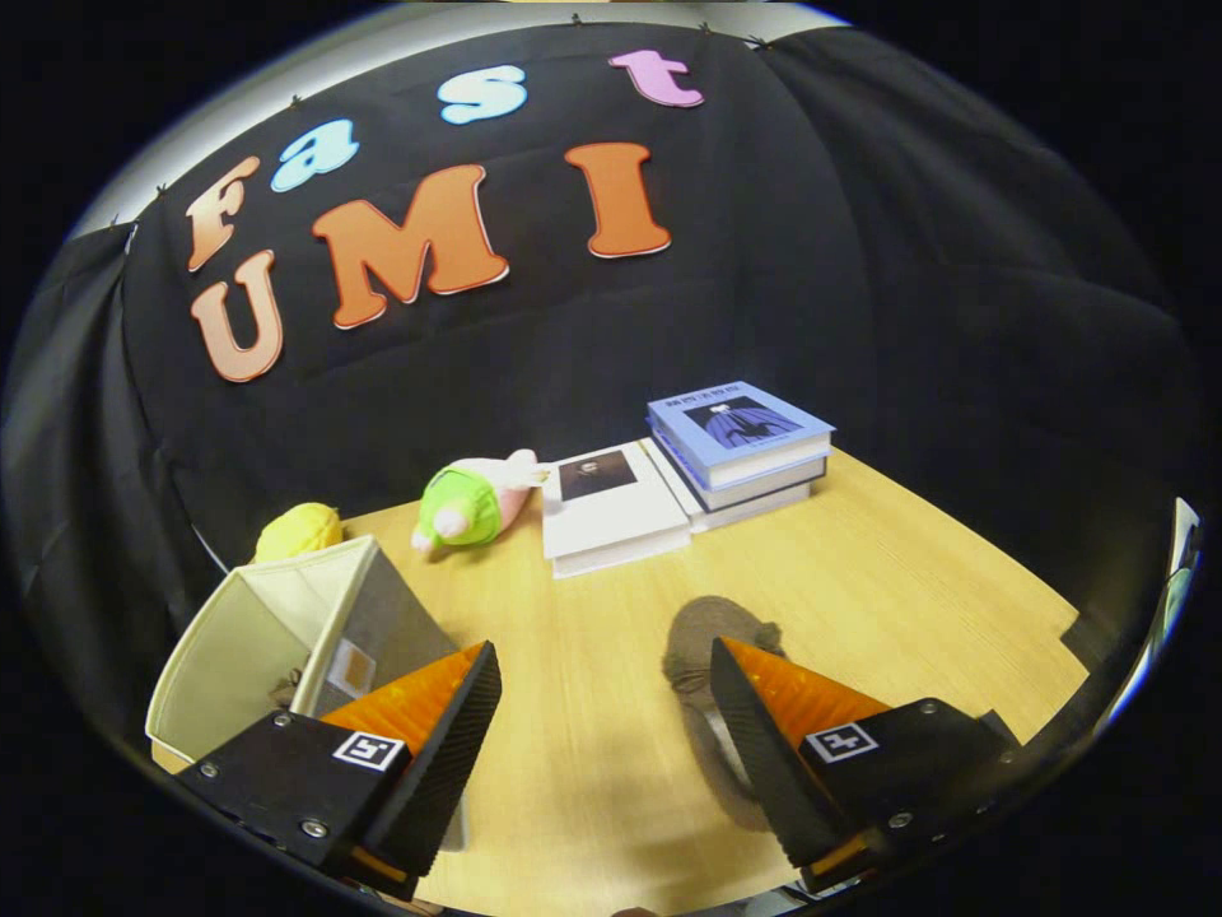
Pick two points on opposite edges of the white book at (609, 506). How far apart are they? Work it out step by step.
Actual span: about 15.8 cm
Edges: (542, 524), (669, 491)
Span in pixels = sqrt((669 - 542)^2 + (524 - 491)^2) = 131 px
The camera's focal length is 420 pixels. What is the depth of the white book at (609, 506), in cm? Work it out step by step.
Depth = focal length * actual span / span in pixels = 420 * 15.8 / 131 = 50.7 cm
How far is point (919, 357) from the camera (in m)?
0.66
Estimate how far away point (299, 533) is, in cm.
51.4
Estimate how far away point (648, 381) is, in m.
0.80
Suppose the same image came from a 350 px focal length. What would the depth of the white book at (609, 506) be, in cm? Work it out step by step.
Depth = focal length * actual span / span in pixels = 350 * 15.8 / 131 = 42.2 cm
